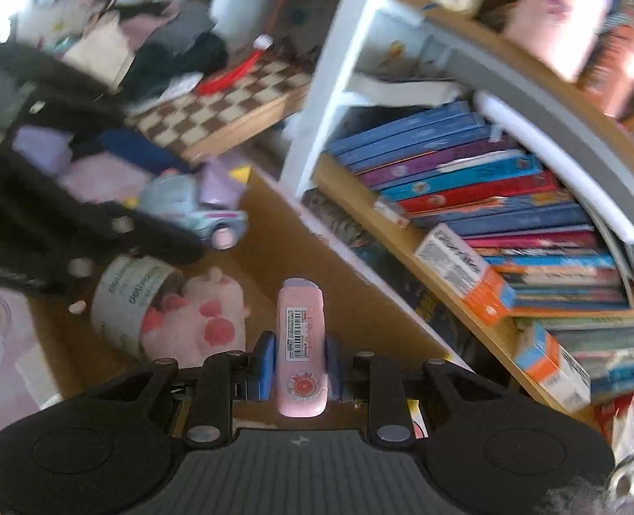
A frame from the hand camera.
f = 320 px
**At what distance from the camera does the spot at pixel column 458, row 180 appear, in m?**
Roughly 0.392 m

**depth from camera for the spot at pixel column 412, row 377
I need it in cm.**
Roughly 9.0 cm

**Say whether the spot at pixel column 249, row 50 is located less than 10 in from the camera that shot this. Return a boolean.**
False

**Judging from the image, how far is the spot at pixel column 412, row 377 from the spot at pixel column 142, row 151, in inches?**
Roughly 6.3 in

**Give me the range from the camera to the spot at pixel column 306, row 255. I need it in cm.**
Roughly 27.3 cm

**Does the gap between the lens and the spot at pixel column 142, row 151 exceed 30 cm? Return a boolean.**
False

